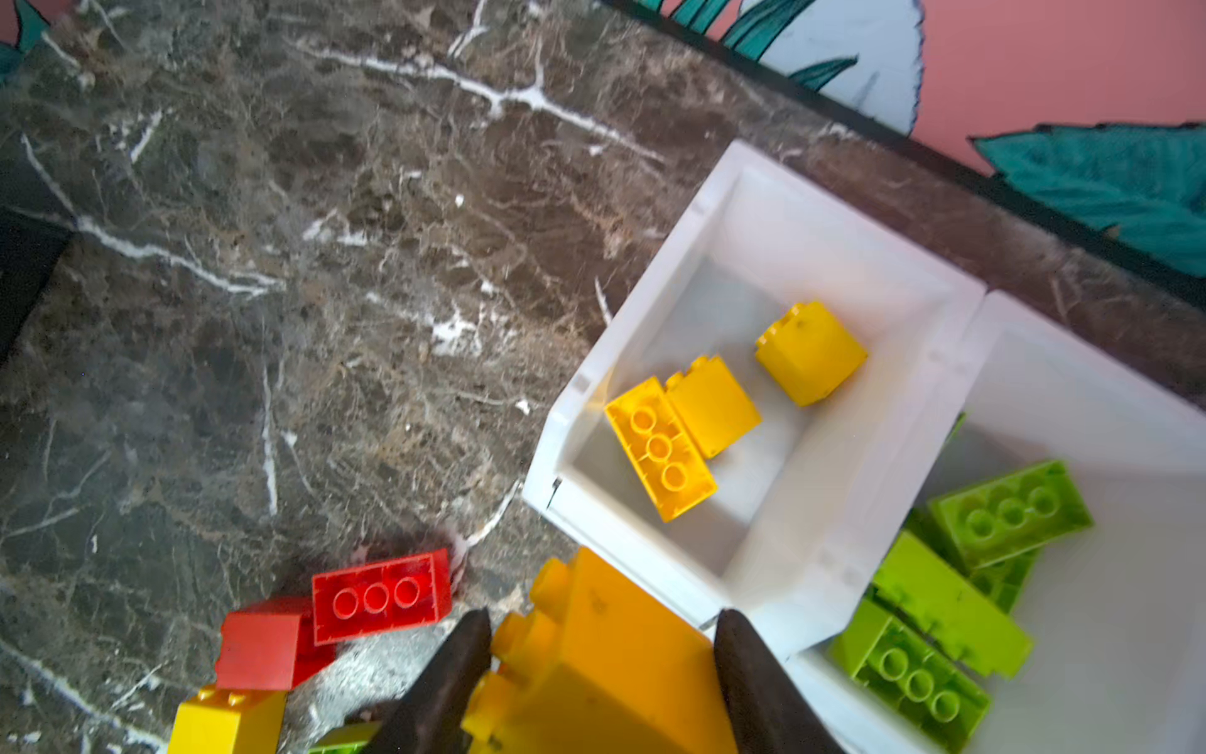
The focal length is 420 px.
From what you can see on screen, is the green brick located at x=1011, y=514 up or down from the square yellow brick located at x=228, y=721? Up
With the square yellow brick located at x=228, y=721 as reference, answer right or left: where is the green brick located at x=1011, y=514 in the image? Right
